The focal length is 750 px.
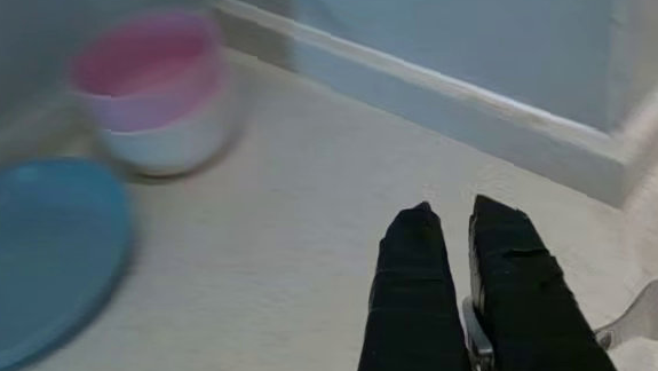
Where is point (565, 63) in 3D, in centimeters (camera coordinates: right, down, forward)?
(14.7, -7.5, 45.6)

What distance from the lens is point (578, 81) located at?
45.7 cm

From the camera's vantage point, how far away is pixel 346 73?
0.625 metres

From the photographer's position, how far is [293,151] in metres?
0.598

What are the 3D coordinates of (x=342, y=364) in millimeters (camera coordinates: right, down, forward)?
(8, 105, 432)

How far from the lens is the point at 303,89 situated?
2.166ft

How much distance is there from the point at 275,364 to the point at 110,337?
0.119 metres

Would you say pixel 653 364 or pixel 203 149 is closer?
pixel 653 364

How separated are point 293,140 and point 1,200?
0.759ft

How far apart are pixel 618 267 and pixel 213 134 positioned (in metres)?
0.319

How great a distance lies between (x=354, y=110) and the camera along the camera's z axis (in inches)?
24.44

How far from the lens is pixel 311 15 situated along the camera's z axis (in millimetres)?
643

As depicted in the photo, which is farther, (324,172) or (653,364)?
(324,172)

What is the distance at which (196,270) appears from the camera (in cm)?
52.2

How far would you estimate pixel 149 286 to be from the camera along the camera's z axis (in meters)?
0.519

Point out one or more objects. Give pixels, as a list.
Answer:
- silver fork (643,313)

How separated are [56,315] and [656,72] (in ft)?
1.391
